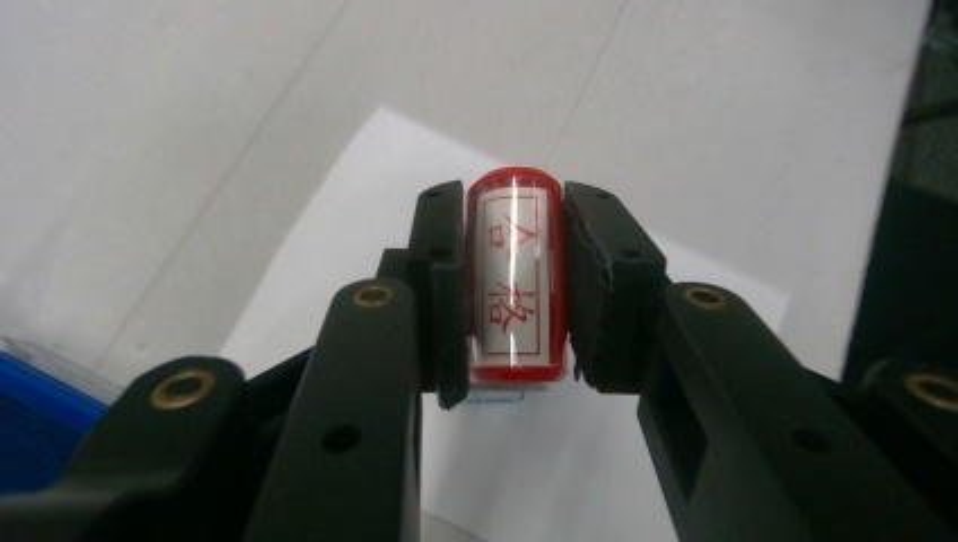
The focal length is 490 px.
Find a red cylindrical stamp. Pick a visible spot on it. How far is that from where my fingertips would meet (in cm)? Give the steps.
Where the fingertips would meet: at (500, 250), depth ≈ 10.8 cm
Red cylindrical stamp: at (514, 276), depth ≈ 10.3 cm
Forward = object depth - fingertip depth = 10.3 - 10.8 = -0.5 cm
Right of the fingertips ≈ 0.3 cm
Down from the fingertips ≈ 0.6 cm
Total distance = √(forward² + right² + down²) = √((-0.5)² + 0.3² + 0.6²) = 0.8 cm
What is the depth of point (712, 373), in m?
0.063
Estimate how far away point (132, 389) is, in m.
0.061
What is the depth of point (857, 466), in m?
0.050
